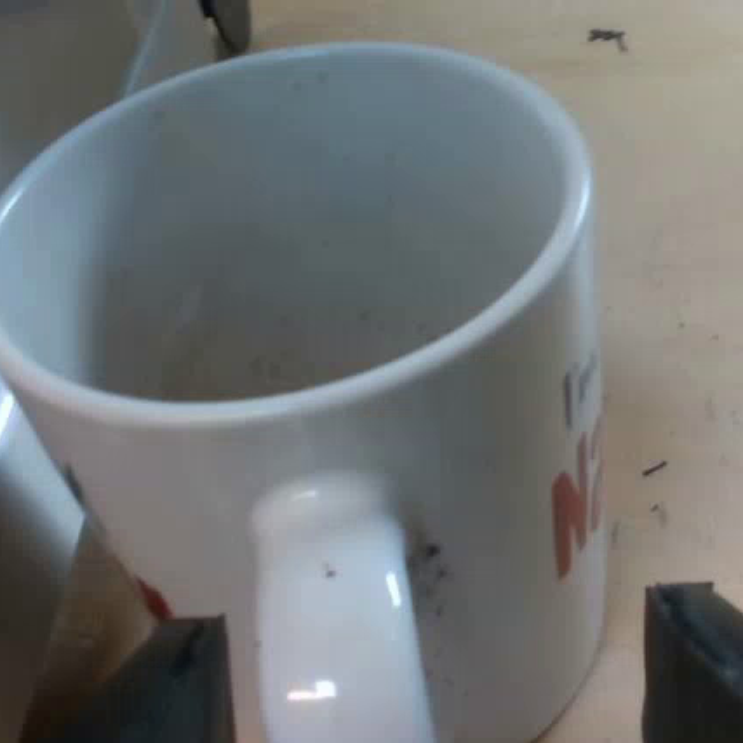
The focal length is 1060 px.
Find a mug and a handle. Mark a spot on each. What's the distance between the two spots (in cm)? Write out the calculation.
Mug: pixel (291, 261), depth ~ 18.2 cm
Handle: pixel (352, 679), depth ~ 10.5 cm
Gap in the image plane ~ 5.6 cm
Depth gap = 18.2 - 10.5 = 7.7 cm
Total distance = sqrt(gap in the image plane**2 + depth gap**2) = sqrt(5.6**2 + 7.7**2) = 9.5 cm
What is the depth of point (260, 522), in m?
0.122
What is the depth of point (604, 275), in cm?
26.8
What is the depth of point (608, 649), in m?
0.195
